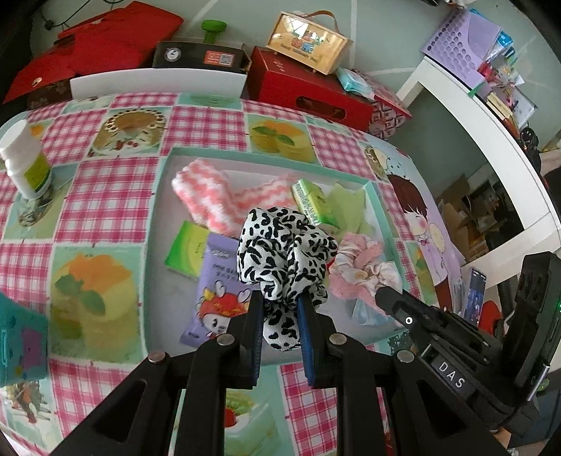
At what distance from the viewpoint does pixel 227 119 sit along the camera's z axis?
1.076 ft

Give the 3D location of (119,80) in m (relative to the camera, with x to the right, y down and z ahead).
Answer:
(-0.320, -0.303, 0.287)

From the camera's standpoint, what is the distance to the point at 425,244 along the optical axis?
0.35 m

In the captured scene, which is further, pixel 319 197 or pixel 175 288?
pixel 319 197

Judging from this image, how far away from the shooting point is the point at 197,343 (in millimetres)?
158

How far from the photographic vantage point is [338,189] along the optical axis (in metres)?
0.32

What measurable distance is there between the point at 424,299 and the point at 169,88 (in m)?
0.60

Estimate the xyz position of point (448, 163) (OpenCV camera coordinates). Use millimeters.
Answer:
(1105, -444, 1124)

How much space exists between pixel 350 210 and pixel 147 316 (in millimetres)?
274

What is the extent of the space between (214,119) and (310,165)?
173 mm

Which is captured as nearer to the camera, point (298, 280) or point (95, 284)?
point (298, 280)

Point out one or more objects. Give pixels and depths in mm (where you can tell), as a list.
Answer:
- white shelf [490, 135]
- black box [200, 54]: 319 mm
- yellow gift box [309, 41]
- teal box [12, 343]
- purple packet [220, 277]: 170 mm
- black-and-white leopard-print scrunchie [284, 255]: 119 mm

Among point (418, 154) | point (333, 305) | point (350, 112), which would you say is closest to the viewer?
point (333, 305)

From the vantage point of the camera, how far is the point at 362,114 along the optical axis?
1.774 feet

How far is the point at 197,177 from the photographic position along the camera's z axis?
0.20 metres

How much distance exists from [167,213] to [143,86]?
33.0cm

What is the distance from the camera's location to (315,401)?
0.17 meters

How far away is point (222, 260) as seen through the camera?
0.17m
